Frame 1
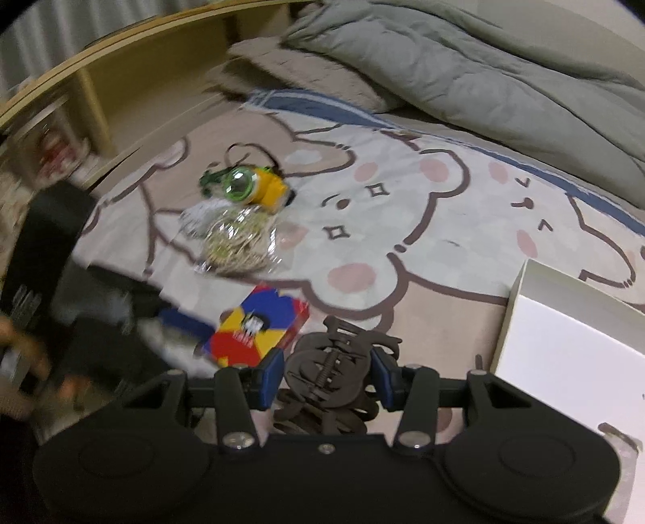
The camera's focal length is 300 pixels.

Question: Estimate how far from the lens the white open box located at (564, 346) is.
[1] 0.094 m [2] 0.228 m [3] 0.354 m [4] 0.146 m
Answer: [2]

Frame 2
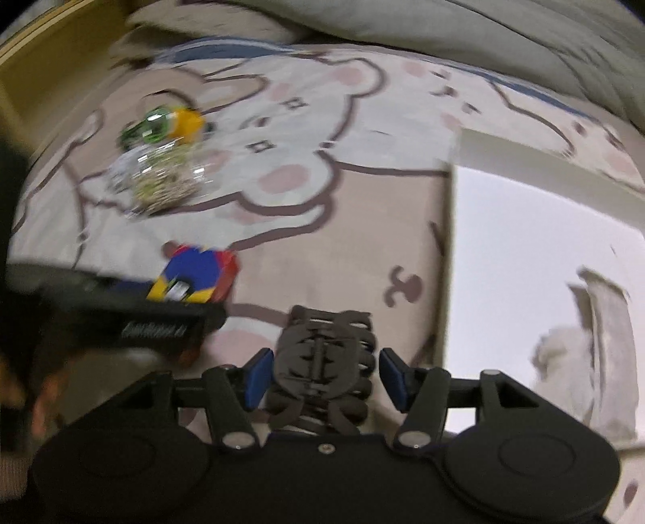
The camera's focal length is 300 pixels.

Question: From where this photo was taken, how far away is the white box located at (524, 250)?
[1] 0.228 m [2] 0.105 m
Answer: [1]

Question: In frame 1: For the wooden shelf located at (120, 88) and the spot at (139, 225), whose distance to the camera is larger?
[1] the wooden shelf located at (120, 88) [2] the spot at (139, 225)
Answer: [1]

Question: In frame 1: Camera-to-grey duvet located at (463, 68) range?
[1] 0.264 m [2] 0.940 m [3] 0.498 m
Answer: [3]

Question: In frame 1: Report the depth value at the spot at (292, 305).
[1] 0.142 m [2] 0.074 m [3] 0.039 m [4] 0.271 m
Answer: [4]

